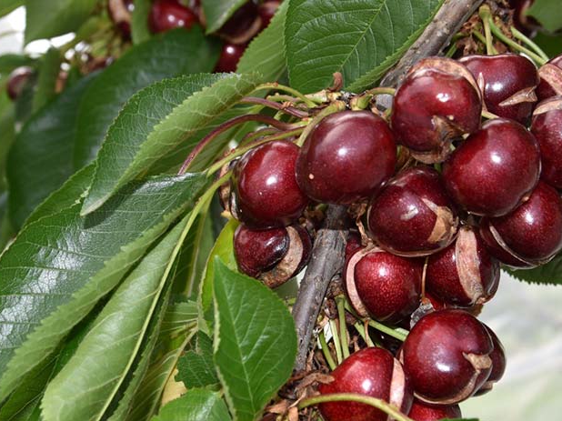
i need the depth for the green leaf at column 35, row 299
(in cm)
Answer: 38.4 centimetres.
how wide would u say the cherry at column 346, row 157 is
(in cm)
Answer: 2.9 centimetres.
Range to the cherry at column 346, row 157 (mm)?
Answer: 357 millimetres.
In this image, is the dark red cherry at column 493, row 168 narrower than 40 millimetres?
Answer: Yes.
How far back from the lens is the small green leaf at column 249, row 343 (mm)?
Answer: 352 millimetres.
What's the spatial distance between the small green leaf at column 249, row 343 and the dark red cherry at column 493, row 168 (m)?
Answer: 0.079 metres.
